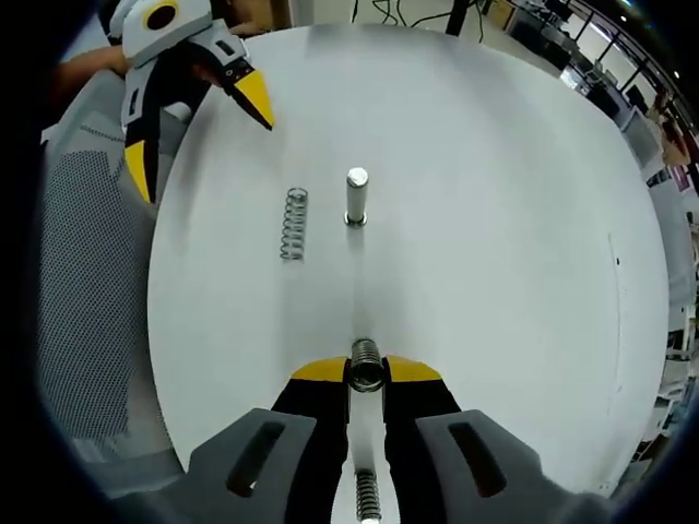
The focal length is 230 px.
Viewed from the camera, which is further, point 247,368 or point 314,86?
point 314,86

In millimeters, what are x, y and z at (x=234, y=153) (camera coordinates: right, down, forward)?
(-119, -100, 182)

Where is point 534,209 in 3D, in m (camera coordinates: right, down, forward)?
(0.175, -0.048, 0.178)

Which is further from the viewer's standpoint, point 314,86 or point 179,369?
point 314,86

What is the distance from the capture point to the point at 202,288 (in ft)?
0.495

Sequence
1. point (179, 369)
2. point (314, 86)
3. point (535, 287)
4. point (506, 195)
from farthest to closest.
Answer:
point (314, 86)
point (506, 195)
point (535, 287)
point (179, 369)

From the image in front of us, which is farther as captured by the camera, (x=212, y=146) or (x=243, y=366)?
(x=212, y=146)

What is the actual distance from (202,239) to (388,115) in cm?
20.6

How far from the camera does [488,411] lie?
13.2 cm

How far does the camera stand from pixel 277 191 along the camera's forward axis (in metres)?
0.172

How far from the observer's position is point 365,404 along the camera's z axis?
0.442ft

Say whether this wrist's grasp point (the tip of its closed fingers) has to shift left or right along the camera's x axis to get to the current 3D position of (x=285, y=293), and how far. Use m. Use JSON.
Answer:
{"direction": "left", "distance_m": 0.054}

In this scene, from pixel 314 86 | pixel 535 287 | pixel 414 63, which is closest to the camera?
pixel 535 287

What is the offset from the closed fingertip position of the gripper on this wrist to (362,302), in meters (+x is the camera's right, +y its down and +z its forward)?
(-0.002, -0.031, 0.027)

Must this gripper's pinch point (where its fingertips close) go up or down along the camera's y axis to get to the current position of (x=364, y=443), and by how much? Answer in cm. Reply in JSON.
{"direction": "down", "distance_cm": 7.2}

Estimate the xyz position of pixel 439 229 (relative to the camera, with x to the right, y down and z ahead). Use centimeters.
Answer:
(6.1, -2.1, 16.7)

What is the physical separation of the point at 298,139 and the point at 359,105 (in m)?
0.074

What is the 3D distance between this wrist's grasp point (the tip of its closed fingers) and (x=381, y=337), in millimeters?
26

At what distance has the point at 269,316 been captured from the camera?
14.8 centimetres

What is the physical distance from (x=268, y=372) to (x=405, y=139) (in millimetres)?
222

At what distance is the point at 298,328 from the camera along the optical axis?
0.147 metres

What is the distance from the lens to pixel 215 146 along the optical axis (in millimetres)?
185

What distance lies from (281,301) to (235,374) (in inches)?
2.70

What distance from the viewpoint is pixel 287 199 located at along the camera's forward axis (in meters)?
0.167

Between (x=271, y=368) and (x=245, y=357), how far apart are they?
0.021m

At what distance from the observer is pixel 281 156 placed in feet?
0.593

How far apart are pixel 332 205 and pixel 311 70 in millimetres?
208
